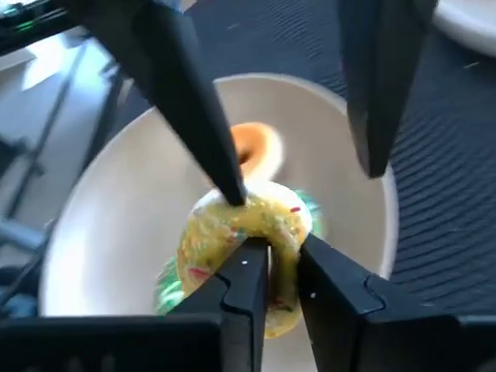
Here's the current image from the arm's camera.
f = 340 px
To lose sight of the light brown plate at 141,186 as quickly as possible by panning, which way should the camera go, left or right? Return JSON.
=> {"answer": "right"}
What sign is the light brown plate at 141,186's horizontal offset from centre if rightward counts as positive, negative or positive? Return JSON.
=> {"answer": "negative"}
